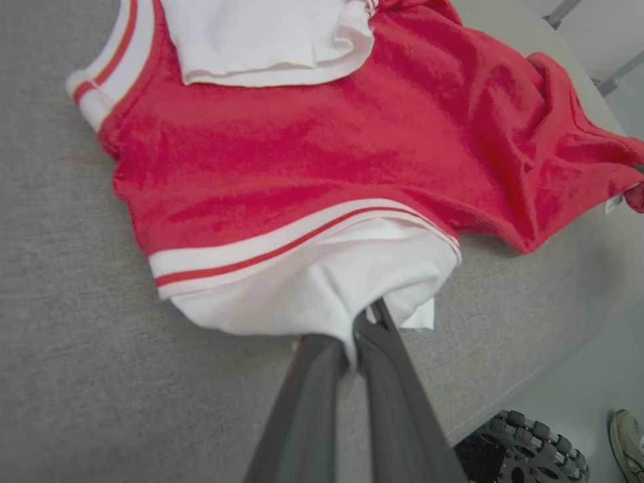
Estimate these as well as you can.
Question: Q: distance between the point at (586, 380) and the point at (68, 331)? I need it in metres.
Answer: 0.932 metres

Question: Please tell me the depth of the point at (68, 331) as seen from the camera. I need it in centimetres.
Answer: 12.7 centimetres

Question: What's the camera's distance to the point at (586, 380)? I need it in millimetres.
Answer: 662 millimetres

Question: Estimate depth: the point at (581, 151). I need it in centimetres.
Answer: 25.4 centimetres

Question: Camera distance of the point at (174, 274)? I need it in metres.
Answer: 0.139 metres

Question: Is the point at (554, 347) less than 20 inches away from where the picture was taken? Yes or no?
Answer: yes

